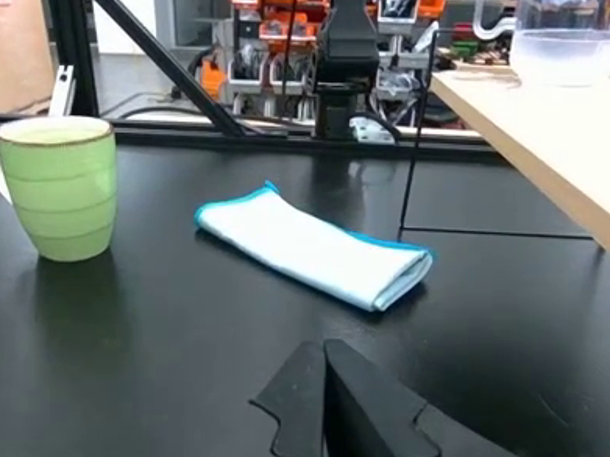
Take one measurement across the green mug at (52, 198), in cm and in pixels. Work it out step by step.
Physical size ~ 12.1 cm
Edges: (49, 117), (55, 260)
Apparent size = sqrt((55 - 49)**2 + (260 - 117)**2) = 143 px
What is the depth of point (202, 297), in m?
0.40
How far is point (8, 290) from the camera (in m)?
0.41
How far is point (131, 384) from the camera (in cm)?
31.2
